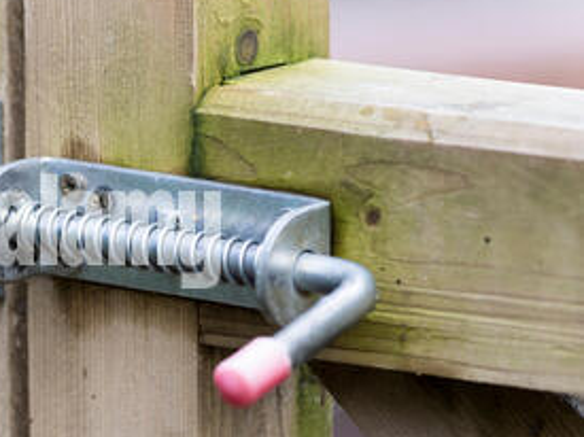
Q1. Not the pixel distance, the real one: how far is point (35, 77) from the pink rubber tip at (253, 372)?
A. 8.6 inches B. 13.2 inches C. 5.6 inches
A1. A

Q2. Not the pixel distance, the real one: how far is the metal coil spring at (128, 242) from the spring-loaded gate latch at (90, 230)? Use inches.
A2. 0.7 inches

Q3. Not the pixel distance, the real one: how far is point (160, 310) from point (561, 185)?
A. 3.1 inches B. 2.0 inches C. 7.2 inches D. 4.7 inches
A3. C

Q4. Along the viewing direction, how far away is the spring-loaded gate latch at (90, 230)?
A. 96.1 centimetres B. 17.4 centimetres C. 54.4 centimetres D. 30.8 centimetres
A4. A

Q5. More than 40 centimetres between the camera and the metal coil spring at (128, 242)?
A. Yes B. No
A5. A

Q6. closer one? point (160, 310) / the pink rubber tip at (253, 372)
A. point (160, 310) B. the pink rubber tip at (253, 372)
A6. B

